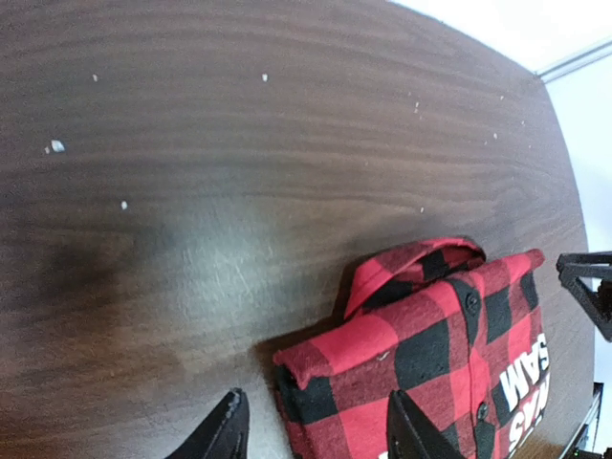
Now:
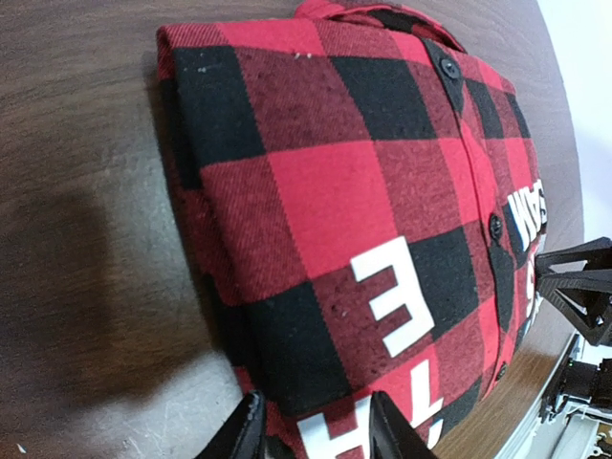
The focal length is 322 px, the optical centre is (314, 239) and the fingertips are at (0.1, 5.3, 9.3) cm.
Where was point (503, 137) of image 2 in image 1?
[508, 328]
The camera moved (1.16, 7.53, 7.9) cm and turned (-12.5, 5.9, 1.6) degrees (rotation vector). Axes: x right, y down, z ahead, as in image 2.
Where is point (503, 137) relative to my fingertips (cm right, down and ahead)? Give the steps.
In image 1: (508, 328)
Lens distortion: too large to triangulate
Estimated depth ≈ 17.2 cm
Right of the camera ≈ 11.9 cm
Down from the camera ≈ -6.4 cm
Offset = (right, down, depth) - fingertips = (11.9, -6.4, 17.2) - (0.1, 5.3, 9.3) = (11.8, -11.7, 7.9) cm
Would the fingertips close on that exact spot? no
